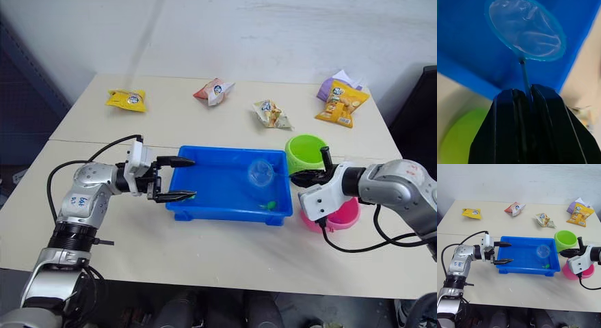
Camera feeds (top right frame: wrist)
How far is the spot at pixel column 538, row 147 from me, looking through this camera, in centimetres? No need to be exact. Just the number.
6
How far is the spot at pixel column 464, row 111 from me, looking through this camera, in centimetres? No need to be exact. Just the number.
25
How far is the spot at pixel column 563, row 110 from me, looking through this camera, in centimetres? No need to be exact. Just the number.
7
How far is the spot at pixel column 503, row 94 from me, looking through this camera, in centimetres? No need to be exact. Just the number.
8
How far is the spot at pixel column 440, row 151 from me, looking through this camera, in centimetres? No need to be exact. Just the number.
24
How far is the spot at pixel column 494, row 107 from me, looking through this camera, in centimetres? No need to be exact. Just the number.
7
